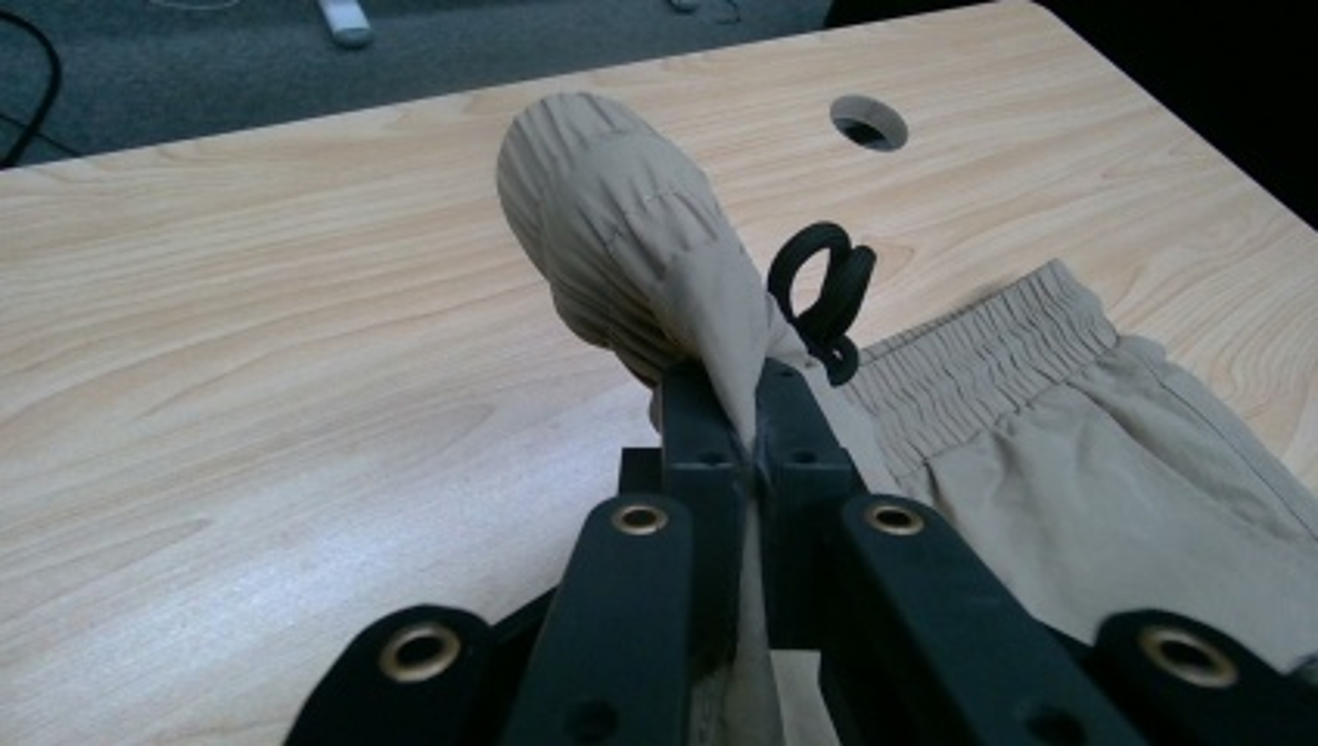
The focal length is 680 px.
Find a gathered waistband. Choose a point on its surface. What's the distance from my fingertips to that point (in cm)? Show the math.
Where the fingertips would meet: at (716, 418), depth ≈ 11.4 cm
Gathered waistband: at (962, 368), depth ≈ 30.9 cm
Forward = object depth − fingertip depth = 30.9 − 11.4 = 19.5 cm
Right of the fingertips ≈ 12.9 cm
Down from the fingertips ≈ -1.0 cm
Distance = √(forward² + right² + down²) = √(19.5² + 12.9² + (-1.0)²) = 23.4 cm
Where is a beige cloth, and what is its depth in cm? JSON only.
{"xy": [1014, 414], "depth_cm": 30.1}
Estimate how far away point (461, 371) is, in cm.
26.4
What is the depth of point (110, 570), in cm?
20.5
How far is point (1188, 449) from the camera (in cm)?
29.9
